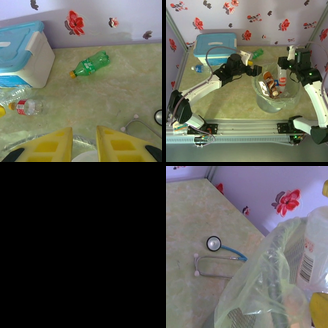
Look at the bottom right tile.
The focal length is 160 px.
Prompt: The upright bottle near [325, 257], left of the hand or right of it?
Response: Right.

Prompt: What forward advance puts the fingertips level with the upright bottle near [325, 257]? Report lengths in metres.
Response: Around 0.075 metres to go.

